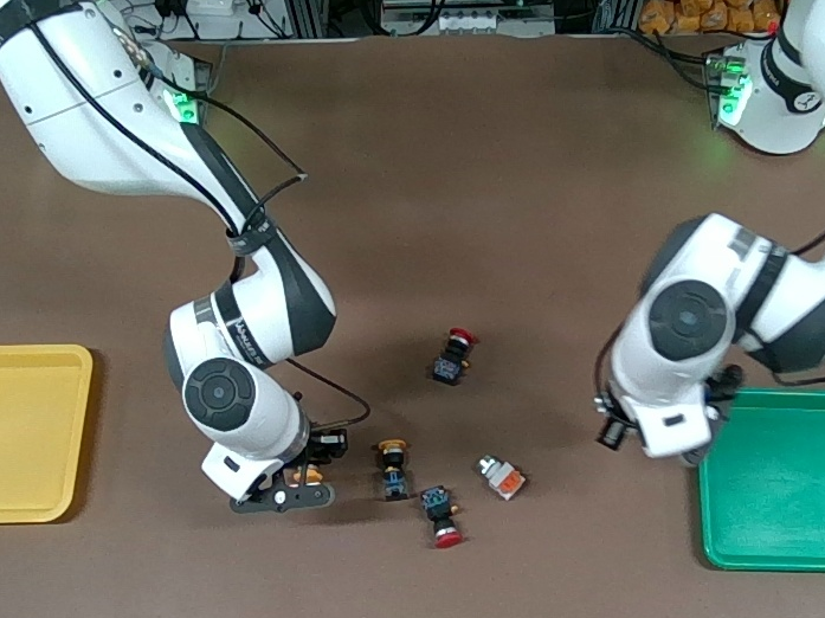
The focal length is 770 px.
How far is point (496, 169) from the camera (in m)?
1.249
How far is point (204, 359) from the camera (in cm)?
74.6
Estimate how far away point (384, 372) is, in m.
1.142
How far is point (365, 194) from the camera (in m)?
1.250
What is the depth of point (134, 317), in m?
1.186
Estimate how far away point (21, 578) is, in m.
1.047
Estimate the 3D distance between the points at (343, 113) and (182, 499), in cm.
68.4
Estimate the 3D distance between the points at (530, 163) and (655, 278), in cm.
62.1
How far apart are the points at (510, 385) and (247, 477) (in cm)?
42.7
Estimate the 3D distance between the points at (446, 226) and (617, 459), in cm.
45.4
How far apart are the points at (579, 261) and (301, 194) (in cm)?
46.2
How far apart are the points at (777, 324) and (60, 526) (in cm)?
94.4
